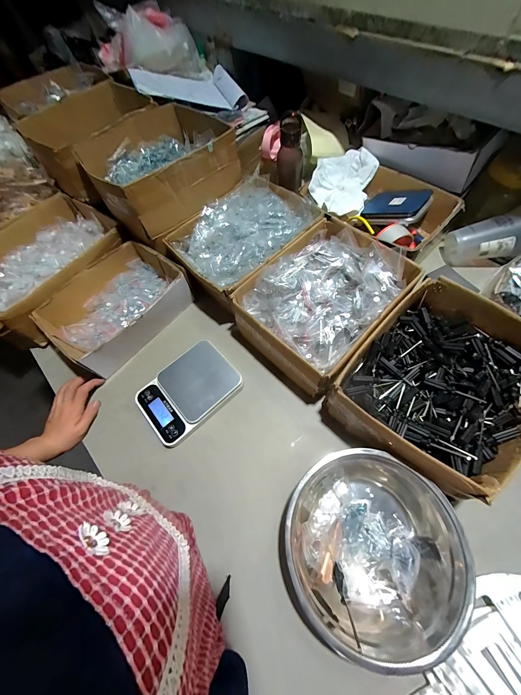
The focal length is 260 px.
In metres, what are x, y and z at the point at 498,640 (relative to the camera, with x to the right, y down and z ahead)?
(0.328, 0.404, 0.360)

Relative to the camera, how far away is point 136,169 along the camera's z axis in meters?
0.739

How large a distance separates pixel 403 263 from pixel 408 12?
0.456 meters

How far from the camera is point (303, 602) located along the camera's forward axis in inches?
13.90

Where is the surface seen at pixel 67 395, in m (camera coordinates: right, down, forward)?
(-0.418, 0.104, 0.563)

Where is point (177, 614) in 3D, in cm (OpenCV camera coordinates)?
(-6.2, 19.7, 19.3)

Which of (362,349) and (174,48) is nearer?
(362,349)

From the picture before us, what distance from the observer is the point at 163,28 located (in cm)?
74.8

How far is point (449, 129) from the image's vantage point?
2.043 ft

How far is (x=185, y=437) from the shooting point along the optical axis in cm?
51.8

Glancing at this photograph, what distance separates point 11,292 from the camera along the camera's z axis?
2.328 feet

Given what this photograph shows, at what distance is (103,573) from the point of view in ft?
0.600

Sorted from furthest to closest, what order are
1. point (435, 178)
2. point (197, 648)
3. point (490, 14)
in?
point (435, 178) > point (490, 14) > point (197, 648)

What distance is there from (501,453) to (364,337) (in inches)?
10.77

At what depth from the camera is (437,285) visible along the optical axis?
0.512 m

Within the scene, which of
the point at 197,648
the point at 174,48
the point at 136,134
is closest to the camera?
the point at 197,648

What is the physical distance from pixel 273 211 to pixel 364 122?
0.423 meters

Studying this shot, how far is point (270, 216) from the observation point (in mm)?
631

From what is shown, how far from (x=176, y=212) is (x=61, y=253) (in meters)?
0.381

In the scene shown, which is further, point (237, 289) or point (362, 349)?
point (237, 289)

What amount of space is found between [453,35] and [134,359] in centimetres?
87.0

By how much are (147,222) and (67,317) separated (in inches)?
12.13
